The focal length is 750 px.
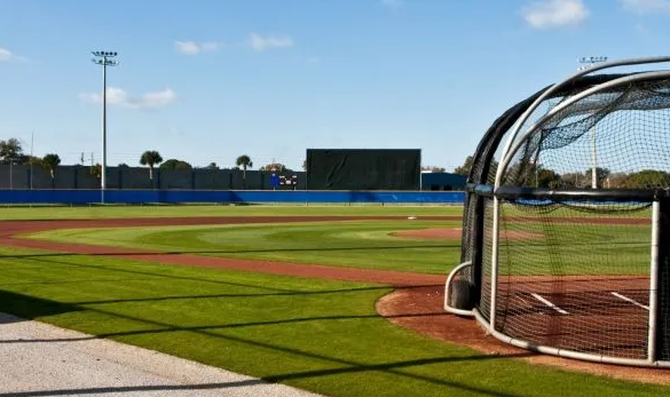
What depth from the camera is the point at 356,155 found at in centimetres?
6178

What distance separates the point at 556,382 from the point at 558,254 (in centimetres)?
1314

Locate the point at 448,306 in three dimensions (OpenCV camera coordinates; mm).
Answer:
(1725, 1637, 11371)

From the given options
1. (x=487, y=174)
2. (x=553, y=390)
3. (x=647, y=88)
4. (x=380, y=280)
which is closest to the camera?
(x=553, y=390)

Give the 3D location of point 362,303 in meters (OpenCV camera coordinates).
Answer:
(0.45, 1.70, 12.16)

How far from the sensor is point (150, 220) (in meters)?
38.1

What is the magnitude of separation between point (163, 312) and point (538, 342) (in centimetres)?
551

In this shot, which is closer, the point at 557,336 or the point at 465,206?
the point at 557,336

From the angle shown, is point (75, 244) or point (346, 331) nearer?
point (346, 331)

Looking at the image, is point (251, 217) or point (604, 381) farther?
point (251, 217)

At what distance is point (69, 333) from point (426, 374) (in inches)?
192

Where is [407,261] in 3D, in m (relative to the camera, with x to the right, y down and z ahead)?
(1.83, 1.60, 19.01)

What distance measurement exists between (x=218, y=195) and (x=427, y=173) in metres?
24.1

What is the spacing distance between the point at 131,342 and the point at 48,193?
50.0 m

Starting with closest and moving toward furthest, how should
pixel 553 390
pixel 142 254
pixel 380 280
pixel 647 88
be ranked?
pixel 553 390 → pixel 647 88 → pixel 380 280 → pixel 142 254

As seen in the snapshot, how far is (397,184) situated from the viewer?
62.4 meters

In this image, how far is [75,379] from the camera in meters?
7.44

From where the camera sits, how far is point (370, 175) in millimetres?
61753

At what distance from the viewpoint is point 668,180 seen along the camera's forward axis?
37.7ft

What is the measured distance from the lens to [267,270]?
54.7ft

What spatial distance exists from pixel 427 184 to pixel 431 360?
69534mm

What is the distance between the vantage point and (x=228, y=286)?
14062mm

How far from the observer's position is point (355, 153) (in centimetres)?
6175
